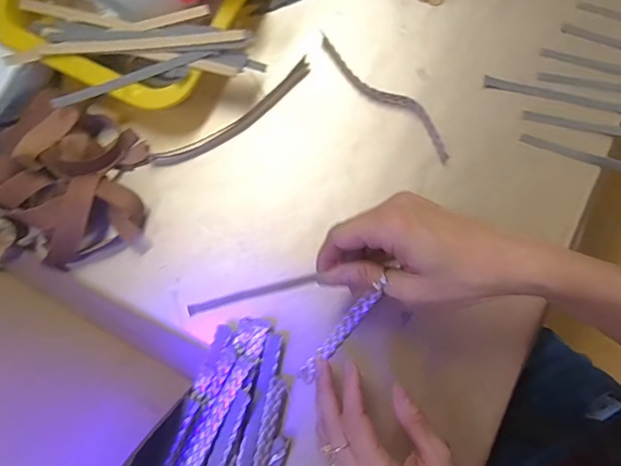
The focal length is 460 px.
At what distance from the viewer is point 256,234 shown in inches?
15.77

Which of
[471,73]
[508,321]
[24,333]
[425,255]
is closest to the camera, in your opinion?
[425,255]

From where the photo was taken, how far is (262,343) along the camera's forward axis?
0.37 meters

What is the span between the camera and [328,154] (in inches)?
16.29

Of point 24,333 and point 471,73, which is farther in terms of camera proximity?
point 471,73

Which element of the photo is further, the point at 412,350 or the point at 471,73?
the point at 471,73

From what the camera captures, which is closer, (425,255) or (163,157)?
(425,255)

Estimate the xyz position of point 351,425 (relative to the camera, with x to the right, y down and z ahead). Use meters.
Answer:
(0.027, 0.128, 0.309)

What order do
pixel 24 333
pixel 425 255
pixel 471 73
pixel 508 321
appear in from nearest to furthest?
pixel 425 255, pixel 24 333, pixel 508 321, pixel 471 73

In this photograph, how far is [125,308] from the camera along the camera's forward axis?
15.19 inches

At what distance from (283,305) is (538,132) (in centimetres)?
27.1

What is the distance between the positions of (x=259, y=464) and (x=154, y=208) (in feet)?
0.73

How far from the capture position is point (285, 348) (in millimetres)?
374

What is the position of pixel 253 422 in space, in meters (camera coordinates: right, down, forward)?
(-0.043, 0.144, 0.352)

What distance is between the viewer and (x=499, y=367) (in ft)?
1.23

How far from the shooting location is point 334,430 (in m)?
0.32

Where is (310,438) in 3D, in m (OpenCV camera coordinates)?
(0.000, 0.160, 0.360)

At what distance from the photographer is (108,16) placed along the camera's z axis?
1.310 ft

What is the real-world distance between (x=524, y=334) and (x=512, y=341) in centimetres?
1.2

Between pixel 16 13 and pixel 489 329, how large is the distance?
0.48 m

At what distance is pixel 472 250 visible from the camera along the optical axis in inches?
10.81

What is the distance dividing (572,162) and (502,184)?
63mm

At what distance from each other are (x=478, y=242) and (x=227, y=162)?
0.762 feet
